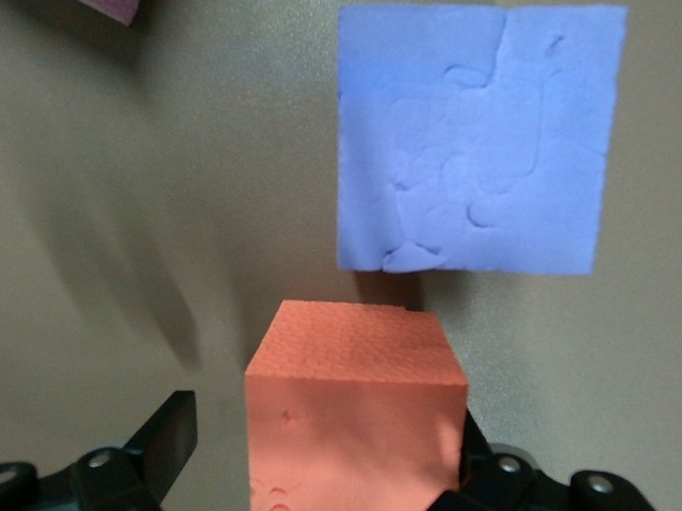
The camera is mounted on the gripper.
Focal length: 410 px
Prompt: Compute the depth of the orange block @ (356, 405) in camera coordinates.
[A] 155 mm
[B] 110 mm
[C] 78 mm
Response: B

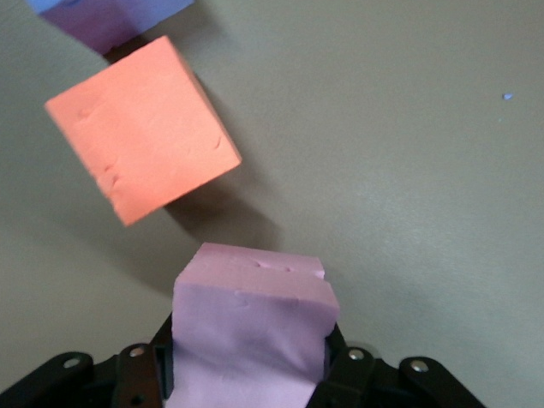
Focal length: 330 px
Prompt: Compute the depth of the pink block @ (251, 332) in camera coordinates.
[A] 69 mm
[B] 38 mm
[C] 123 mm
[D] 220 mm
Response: C

